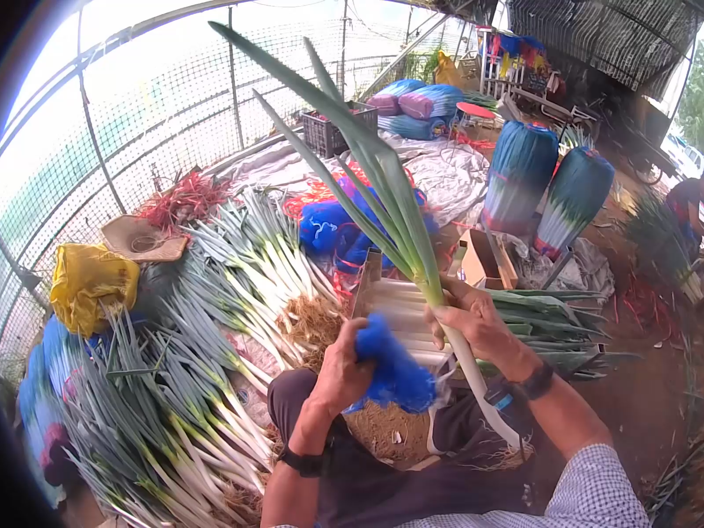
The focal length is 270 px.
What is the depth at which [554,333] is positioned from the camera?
2.123ft

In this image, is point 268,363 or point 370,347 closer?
point 370,347

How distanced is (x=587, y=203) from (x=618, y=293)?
70.2 cm

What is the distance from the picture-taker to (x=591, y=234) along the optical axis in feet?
4.72

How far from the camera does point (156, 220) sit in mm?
1277

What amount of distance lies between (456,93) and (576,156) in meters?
1.54

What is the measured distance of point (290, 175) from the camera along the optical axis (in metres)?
1.72

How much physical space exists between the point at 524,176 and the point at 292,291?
45.83 inches

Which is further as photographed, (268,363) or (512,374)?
(268,363)

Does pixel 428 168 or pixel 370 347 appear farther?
pixel 428 168

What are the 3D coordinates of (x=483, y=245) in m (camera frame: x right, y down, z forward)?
(0.540, -0.079, 1.026)

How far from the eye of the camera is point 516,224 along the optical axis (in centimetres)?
127.5

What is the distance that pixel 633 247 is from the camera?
132.2cm

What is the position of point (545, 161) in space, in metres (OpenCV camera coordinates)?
(0.896, -0.505, 0.980)

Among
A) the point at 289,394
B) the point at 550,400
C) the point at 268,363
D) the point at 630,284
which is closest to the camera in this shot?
the point at 550,400

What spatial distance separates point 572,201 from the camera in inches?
38.12

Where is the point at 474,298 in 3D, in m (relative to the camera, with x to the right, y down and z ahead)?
(0.157, 0.044, 0.322)

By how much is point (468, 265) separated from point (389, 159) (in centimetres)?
82.0

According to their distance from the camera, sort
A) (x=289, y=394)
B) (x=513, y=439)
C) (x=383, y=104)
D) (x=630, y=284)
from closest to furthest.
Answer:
(x=513, y=439) → (x=289, y=394) → (x=630, y=284) → (x=383, y=104)

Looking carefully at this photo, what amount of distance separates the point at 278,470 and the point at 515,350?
14.12 inches

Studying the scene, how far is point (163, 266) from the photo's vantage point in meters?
1.18

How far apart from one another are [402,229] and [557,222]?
1260mm

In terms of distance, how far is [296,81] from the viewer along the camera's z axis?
259mm
